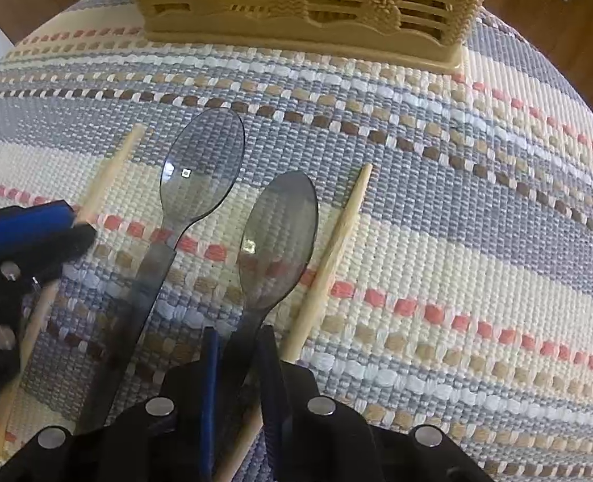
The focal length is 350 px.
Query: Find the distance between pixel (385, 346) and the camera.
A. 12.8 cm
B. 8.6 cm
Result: A
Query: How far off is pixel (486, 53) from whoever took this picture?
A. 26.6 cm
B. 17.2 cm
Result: B
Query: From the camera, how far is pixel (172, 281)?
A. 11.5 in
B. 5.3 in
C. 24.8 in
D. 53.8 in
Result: B
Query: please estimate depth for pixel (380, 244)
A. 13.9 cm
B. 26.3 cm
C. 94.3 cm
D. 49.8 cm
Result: A
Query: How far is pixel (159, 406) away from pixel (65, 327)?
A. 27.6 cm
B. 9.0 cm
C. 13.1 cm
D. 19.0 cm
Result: B
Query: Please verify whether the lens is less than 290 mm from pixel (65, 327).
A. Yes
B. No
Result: A
